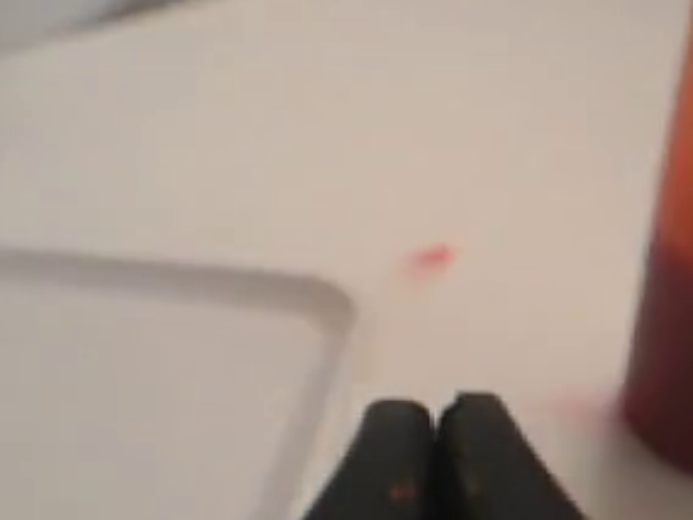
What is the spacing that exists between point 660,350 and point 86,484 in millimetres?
163

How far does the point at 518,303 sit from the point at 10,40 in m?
0.307

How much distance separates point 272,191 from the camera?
487mm

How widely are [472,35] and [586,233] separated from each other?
0.673 ft

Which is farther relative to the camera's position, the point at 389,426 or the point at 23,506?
the point at 23,506

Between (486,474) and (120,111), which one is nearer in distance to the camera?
(486,474)

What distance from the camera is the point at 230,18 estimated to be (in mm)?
647

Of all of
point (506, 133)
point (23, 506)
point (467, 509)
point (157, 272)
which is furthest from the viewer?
point (506, 133)

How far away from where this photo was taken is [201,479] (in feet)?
1.122

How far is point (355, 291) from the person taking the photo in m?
0.423

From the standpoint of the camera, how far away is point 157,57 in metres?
0.603

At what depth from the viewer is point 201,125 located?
54.0 centimetres

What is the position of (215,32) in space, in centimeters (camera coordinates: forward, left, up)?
(63.1, 6.8, 11.9)

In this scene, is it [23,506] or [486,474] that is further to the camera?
[23,506]

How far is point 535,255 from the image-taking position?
1.465ft

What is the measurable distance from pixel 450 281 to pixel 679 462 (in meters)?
0.117

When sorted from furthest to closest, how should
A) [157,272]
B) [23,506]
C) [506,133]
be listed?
[506,133], [157,272], [23,506]

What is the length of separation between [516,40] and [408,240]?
21.8 cm

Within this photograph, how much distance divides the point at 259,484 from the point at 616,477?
0.332 ft

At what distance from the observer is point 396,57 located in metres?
0.605

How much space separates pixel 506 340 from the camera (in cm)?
40.0

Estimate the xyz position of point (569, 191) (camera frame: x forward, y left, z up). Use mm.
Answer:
(489, -92, 28)

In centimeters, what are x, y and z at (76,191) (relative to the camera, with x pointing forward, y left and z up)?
(48.7, 10.7, 2.8)
